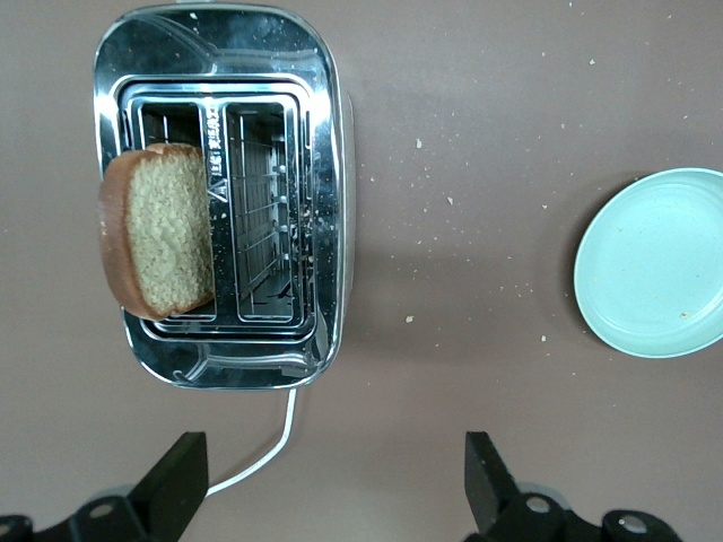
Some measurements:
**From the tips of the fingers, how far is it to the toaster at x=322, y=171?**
16.3 cm.

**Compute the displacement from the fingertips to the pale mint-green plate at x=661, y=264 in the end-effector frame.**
Right by 32.3 cm / up by 4.8 cm / forward by 30.1 cm.

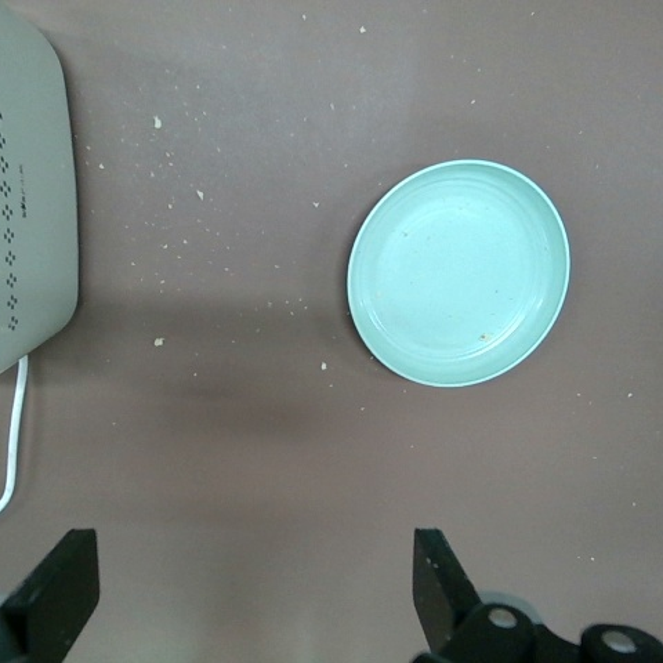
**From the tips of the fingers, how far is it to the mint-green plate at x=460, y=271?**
37.7 cm.

